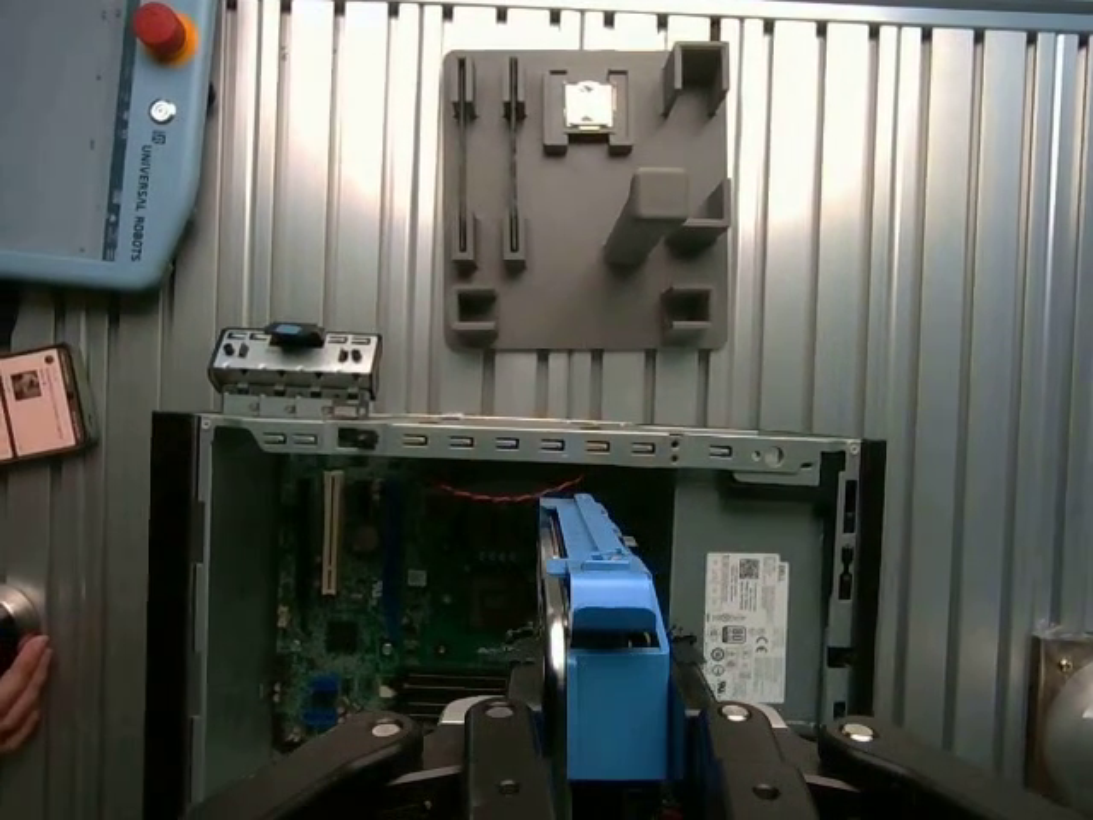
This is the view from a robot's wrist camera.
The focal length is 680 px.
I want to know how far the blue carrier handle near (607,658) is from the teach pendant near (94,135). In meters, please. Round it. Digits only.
0.52
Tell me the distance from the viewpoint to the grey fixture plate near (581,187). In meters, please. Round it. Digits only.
0.49
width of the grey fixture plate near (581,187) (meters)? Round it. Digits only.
0.20
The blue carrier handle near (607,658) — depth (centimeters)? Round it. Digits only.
13
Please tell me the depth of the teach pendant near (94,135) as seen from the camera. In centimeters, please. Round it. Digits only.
46
